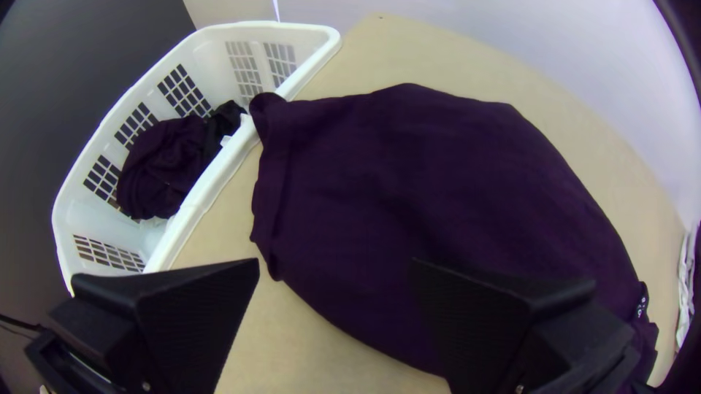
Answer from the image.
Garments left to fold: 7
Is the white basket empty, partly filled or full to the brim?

Partly filled

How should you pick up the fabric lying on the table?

Pinch an edge and lift gently

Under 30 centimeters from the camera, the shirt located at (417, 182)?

yes

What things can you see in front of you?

There is a dark purple garment spread on a tan table, and a white plastic basket with dark cloth inside.

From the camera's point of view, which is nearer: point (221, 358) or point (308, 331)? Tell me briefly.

Point (221, 358) is closest.

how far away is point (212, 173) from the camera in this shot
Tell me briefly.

Estimated at 23 centimeters.

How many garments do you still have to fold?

You still have 7 garments to fold.

